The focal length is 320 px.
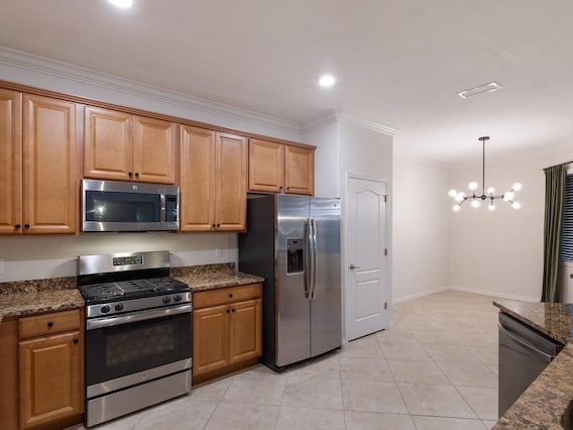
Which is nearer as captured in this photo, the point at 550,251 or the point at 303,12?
the point at 303,12

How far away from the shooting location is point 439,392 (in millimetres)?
2825

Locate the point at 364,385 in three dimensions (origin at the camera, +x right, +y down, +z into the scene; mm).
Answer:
(716, 1553, 2944)

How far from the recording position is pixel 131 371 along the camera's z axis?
98.0 inches

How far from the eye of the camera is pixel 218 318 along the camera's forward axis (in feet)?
9.79

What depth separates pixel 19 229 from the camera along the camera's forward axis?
2314mm

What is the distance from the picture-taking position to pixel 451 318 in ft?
16.2

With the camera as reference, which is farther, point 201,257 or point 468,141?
point 468,141

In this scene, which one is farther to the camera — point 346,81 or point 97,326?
point 346,81

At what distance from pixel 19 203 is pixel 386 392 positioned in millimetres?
3265

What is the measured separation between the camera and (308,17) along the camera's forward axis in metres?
2.05

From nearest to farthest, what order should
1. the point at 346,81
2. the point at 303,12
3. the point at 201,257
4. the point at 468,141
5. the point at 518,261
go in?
the point at 303,12 < the point at 346,81 < the point at 201,257 < the point at 468,141 < the point at 518,261

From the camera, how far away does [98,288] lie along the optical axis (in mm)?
2621

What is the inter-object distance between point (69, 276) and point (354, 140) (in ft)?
10.7

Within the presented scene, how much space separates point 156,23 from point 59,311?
2047mm

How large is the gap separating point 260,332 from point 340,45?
268 cm

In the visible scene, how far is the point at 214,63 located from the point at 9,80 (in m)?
1.57

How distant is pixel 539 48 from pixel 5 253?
4.30 meters

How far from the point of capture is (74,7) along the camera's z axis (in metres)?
1.98

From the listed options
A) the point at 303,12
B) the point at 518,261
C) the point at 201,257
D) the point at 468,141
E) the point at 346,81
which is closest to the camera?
the point at 303,12

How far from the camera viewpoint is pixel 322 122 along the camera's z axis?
3.97 m

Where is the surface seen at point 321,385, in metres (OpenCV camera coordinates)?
(0.32, 1.55, 2.95)

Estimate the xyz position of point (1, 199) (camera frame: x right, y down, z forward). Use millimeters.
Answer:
(-1972, -108, 2256)
